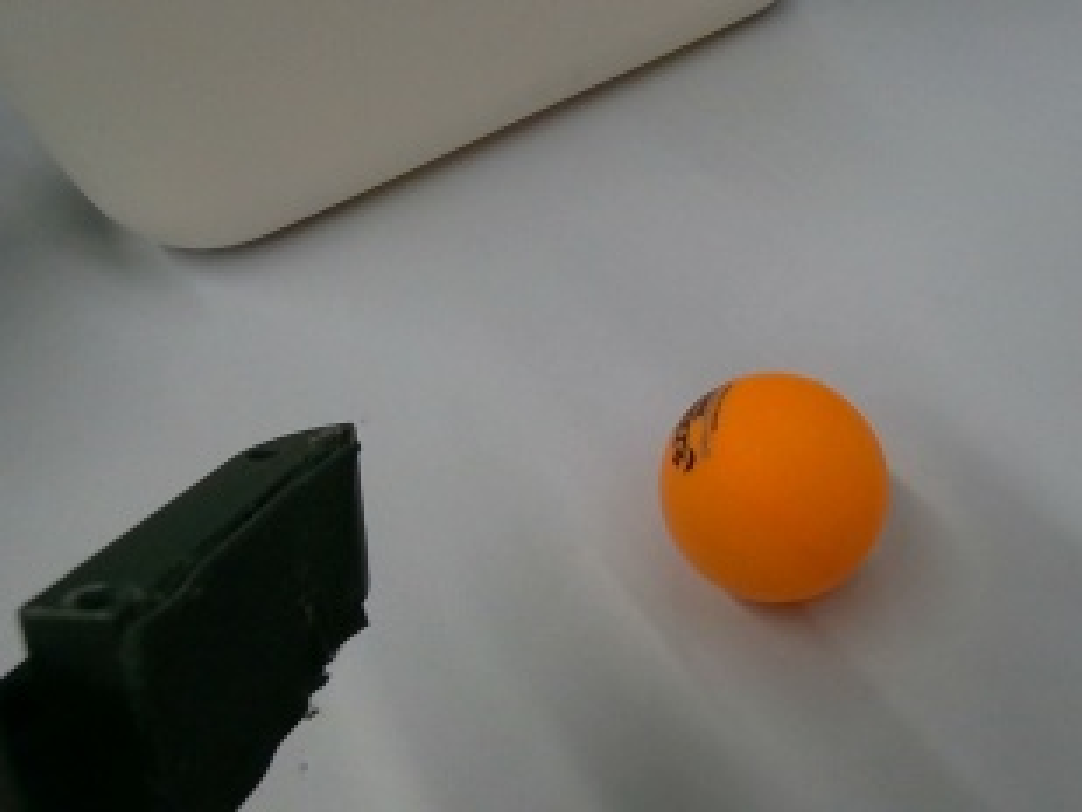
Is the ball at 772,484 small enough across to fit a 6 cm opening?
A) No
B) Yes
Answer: B
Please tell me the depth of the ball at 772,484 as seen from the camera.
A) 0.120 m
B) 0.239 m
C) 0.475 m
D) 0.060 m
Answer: A
